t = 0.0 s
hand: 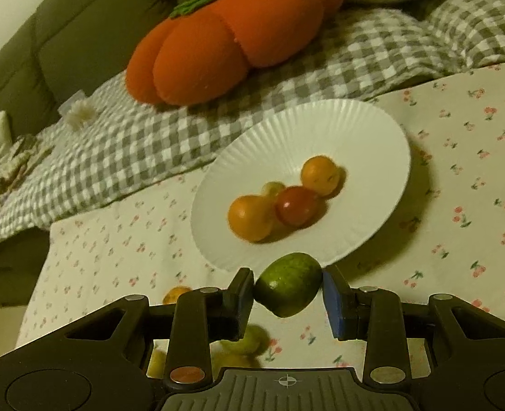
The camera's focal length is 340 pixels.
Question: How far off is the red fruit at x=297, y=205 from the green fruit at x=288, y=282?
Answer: 167 mm

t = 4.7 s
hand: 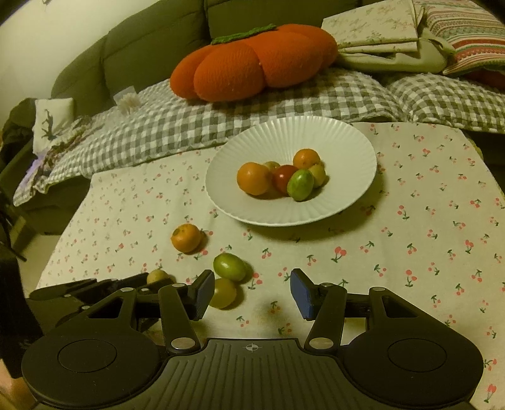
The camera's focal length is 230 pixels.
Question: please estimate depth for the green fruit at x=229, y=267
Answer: 225 mm

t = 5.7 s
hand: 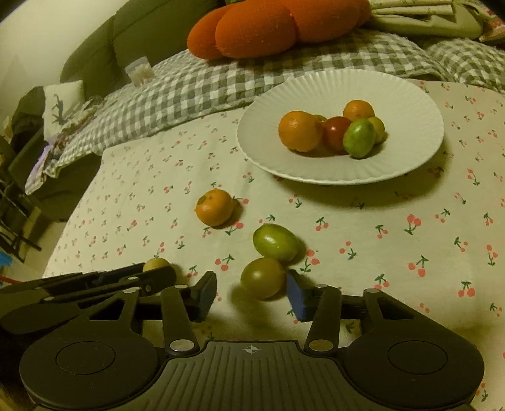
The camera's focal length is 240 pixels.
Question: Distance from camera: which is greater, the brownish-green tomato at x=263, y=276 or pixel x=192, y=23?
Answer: Pixel x=192, y=23

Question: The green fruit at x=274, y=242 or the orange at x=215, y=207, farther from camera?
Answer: The orange

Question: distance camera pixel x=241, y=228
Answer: 213 mm

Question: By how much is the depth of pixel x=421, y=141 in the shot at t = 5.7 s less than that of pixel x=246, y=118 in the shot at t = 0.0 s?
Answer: 260 mm

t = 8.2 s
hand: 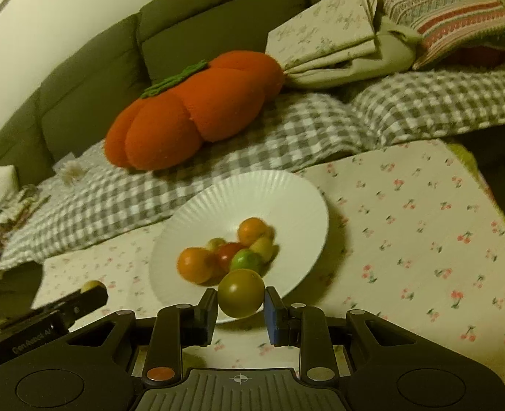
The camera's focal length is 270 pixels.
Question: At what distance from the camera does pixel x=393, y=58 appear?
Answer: 403 mm

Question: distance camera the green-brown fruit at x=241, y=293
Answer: 131 mm

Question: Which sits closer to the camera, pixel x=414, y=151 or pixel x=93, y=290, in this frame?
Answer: Pixel x=93, y=290

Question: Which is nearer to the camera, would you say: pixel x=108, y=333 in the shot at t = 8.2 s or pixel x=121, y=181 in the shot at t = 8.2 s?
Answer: Pixel x=108, y=333 in the shot at t = 8.2 s

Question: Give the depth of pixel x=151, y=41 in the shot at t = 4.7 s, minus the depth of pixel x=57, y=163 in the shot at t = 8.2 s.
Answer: 122 mm

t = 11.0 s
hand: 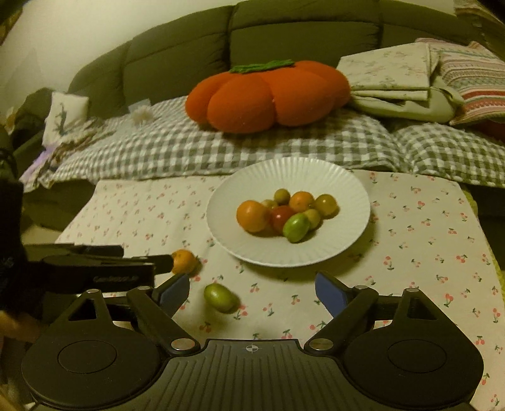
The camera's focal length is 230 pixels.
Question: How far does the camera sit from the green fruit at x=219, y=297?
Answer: 234 mm

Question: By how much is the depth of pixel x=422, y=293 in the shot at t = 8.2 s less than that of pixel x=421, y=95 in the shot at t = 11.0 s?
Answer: 163 mm

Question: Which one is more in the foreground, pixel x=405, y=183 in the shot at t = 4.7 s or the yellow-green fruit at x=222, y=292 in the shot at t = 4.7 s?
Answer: The yellow-green fruit at x=222, y=292 in the shot at t = 4.7 s

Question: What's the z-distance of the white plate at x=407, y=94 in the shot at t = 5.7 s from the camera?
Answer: 202 mm

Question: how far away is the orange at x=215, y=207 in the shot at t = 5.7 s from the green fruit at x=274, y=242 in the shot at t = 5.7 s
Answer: 69 mm

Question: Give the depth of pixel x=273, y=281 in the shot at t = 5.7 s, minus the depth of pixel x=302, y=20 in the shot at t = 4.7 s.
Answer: -430 mm

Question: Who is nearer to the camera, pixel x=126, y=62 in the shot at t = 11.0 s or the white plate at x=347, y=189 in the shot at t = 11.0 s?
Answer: The white plate at x=347, y=189 in the shot at t = 11.0 s

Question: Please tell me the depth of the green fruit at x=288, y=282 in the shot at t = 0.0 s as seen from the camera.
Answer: 129 mm

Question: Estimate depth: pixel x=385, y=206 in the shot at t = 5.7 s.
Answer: 172 mm

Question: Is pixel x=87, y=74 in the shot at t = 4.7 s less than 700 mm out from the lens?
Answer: No

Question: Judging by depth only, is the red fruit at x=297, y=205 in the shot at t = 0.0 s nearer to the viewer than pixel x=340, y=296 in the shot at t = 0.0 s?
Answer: No

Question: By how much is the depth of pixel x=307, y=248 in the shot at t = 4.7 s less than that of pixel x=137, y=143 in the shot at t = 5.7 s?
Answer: 200 mm

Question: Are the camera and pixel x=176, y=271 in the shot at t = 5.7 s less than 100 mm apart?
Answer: No

